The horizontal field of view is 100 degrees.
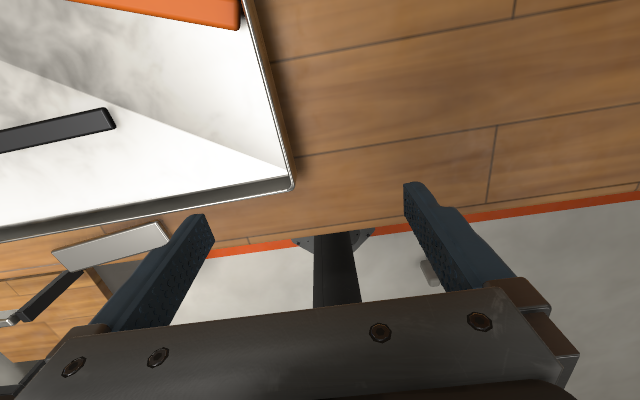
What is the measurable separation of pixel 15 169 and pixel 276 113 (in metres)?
0.39

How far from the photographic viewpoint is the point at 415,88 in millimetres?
338

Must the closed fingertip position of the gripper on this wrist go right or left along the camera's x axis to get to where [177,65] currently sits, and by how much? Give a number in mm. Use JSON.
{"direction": "left", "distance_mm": 159}

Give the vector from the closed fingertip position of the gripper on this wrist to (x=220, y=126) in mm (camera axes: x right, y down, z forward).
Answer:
(-121, -103, 199)

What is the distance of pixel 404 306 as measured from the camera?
63 mm

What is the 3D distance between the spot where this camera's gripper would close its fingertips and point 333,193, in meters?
0.26

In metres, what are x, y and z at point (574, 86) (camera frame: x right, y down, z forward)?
(0.318, -0.142, 0.339)

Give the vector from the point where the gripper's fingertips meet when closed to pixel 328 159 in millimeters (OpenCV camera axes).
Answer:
(21, -64, 227)

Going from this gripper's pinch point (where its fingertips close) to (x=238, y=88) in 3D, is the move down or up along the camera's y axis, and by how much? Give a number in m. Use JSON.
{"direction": "up", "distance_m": 0.144}

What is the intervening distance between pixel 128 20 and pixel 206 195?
0.706ft

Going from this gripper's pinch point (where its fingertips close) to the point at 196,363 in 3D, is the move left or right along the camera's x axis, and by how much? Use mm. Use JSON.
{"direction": "left", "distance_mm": 18}

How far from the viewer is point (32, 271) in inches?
18.60

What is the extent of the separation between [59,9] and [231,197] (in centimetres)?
26.9

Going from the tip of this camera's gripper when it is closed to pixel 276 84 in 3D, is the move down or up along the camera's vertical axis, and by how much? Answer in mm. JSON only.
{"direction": "up", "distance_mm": 150}

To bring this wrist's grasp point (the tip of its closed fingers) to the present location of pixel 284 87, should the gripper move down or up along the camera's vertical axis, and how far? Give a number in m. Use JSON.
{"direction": "up", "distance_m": 0.147}

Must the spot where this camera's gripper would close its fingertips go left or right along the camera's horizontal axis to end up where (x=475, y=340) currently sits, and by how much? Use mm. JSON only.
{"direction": "right", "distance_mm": 40}

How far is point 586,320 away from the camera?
6.062 ft

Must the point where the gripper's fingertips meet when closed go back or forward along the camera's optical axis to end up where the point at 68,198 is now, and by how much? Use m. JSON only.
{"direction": "forward", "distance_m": 0.246}

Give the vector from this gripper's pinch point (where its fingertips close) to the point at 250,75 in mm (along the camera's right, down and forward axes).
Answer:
(-74, -157, 171)

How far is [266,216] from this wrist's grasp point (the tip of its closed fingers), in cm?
28.1
